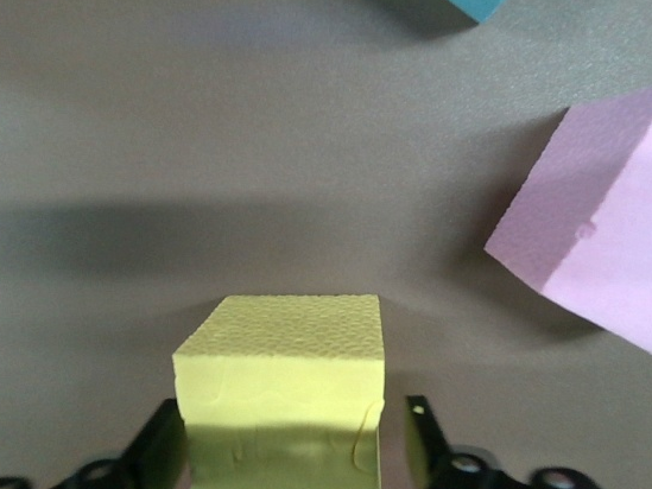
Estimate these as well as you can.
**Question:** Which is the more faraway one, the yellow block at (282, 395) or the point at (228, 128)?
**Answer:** the point at (228, 128)

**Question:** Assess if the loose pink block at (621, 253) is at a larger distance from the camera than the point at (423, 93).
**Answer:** no

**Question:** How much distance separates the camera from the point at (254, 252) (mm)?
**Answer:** approximately 181 mm

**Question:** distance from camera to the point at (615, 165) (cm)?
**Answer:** approximately 11.2 cm

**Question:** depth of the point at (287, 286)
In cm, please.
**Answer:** approximately 18.2 cm

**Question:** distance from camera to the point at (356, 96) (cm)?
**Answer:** approximately 16.6 cm

